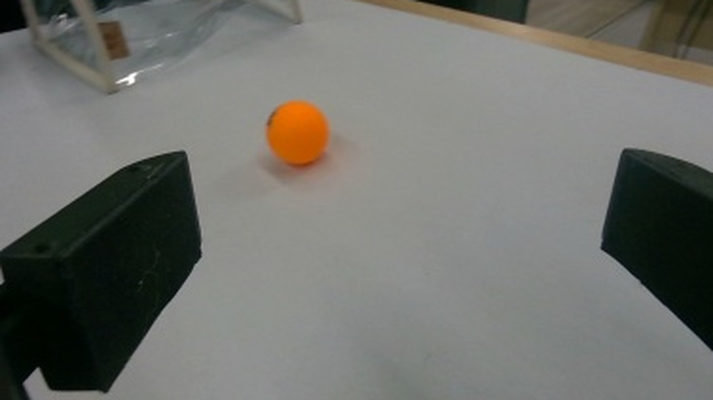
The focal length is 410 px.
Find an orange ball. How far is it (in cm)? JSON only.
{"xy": [296, 129], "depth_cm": 25.1}
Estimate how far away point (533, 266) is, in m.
0.199
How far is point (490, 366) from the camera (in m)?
0.162
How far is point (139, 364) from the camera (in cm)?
16.9
